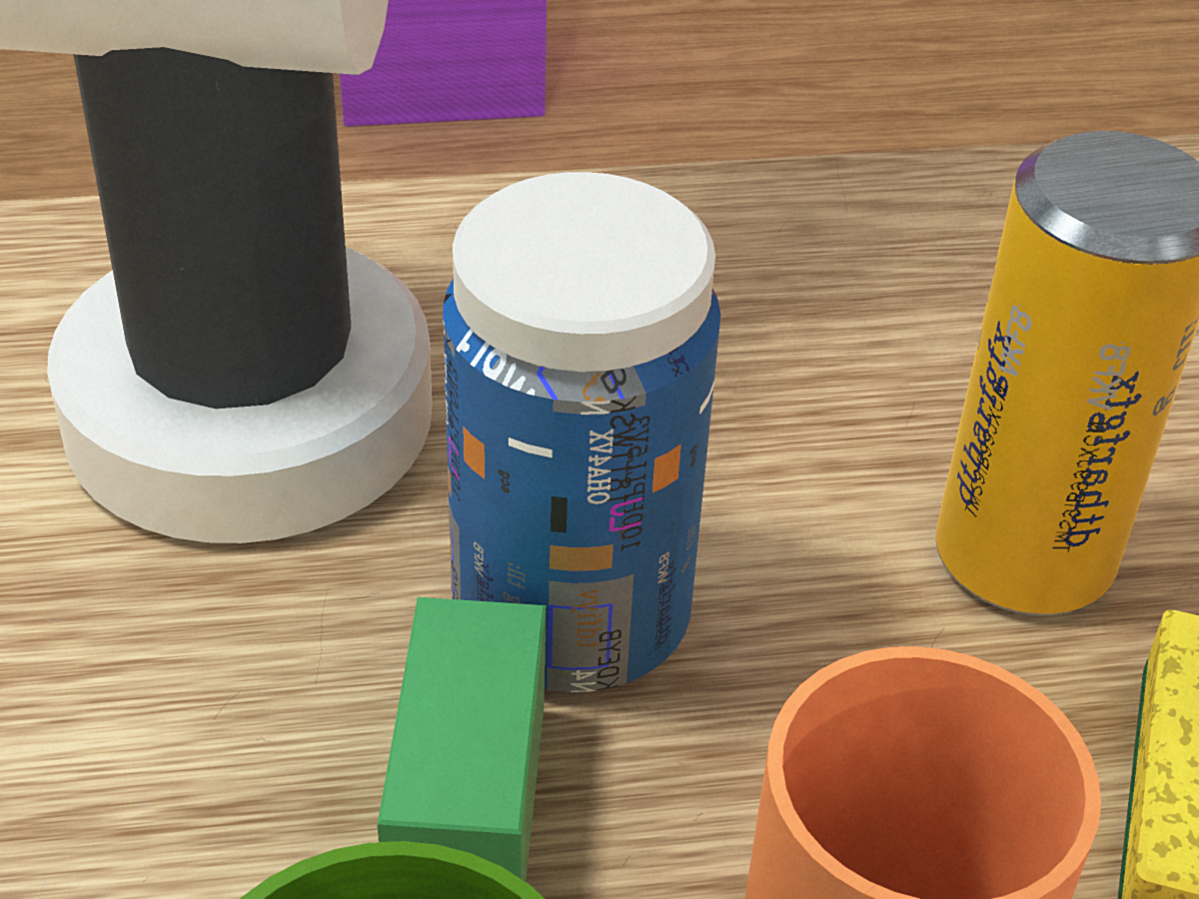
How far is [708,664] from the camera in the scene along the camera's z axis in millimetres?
518

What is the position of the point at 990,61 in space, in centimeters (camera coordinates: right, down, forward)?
(43.9, -43.5, 209.8)

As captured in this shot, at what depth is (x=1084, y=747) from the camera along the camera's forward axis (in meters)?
0.378

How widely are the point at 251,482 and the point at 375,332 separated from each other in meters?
0.066

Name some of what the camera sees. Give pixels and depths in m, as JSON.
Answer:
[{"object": "jar", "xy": [581, 416], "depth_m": 0.433}, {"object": "box", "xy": [469, 730], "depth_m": 0.444}]

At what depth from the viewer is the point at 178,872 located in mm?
463

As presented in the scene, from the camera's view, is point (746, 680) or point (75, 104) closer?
point (746, 680)

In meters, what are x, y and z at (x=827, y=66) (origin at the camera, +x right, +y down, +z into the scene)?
(0.254, -0.426, 2.079)

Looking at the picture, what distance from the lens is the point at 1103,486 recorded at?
19.51 inches

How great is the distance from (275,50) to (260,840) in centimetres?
19.6

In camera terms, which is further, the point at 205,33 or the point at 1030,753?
the point at 205,33

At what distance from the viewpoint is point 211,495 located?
1.727ft

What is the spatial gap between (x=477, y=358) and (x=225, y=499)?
124 mm

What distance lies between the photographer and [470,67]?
6.326 ft

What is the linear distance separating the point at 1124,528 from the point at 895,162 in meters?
0.227

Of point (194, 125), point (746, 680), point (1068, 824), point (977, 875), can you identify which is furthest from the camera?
point (746, 680)

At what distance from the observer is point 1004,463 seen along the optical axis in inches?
19.66

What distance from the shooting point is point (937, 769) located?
1.370ft
